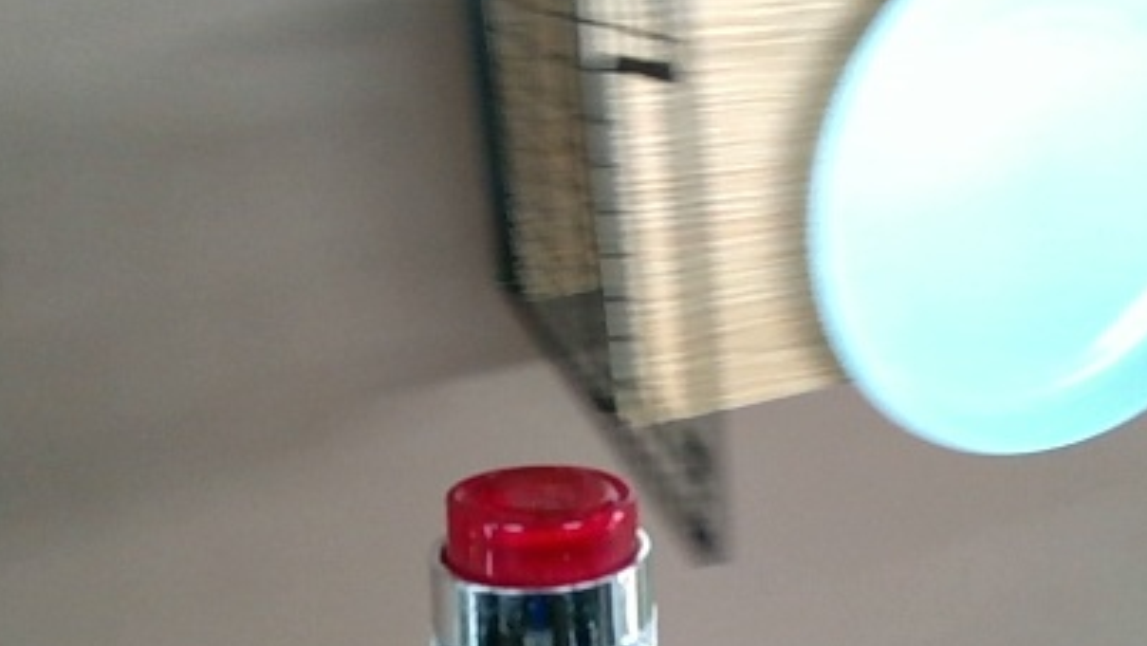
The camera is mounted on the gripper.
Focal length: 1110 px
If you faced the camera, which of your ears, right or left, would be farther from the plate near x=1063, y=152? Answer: right
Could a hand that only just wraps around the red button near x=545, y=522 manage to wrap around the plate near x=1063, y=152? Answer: no
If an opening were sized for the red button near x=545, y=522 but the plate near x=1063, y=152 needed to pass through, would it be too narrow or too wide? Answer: too narrow
